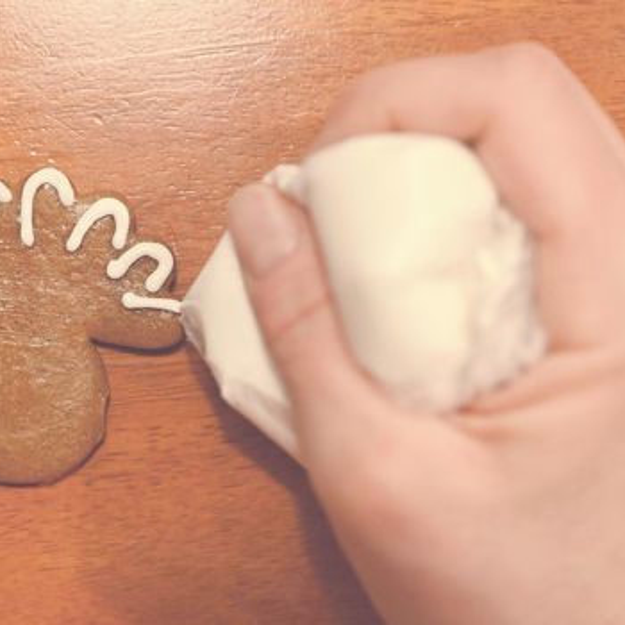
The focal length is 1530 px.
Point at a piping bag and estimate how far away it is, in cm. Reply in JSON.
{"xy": [386, 281], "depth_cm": 33.9}
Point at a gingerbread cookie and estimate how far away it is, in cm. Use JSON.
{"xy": [18, 325], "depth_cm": 44.9}
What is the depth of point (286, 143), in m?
0.46
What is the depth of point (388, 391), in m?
0.35
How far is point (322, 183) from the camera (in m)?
0.36
